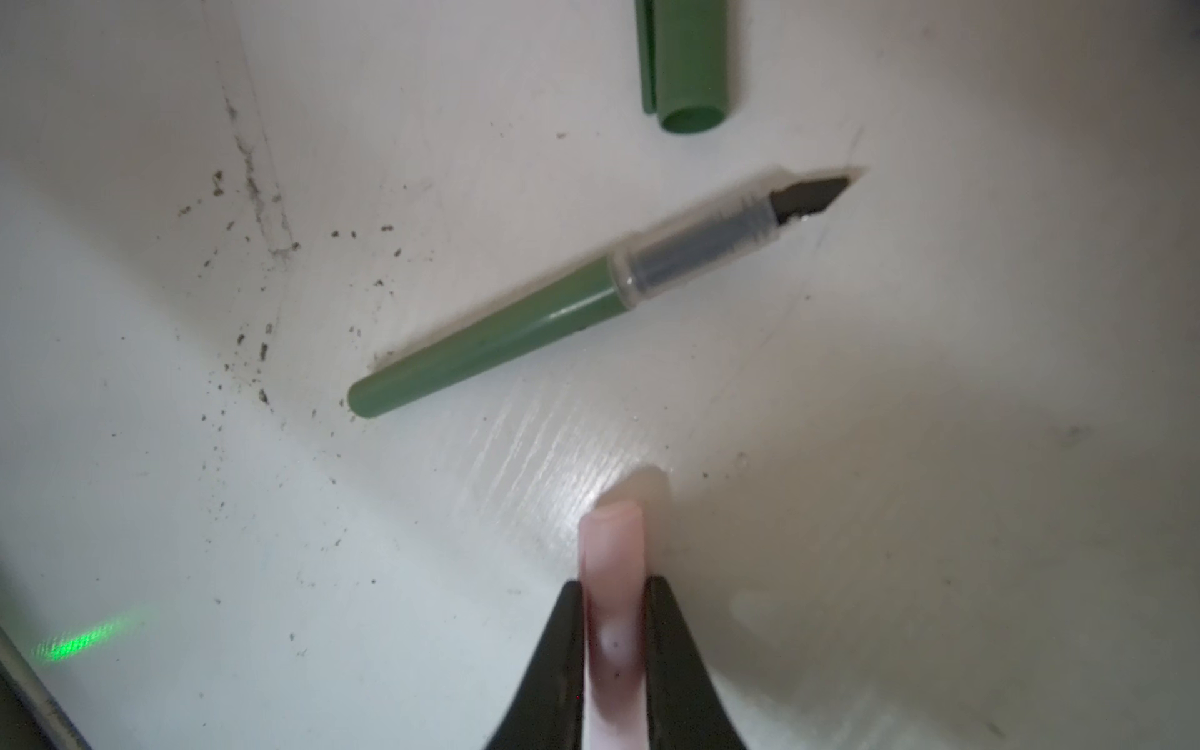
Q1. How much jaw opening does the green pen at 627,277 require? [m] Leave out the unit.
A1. 0.011

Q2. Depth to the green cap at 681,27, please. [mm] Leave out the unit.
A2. 72

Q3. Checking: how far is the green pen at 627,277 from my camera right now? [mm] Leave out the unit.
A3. 80

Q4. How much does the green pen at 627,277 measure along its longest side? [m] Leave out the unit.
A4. 0.118

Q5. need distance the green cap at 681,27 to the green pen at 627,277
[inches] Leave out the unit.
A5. 1.6

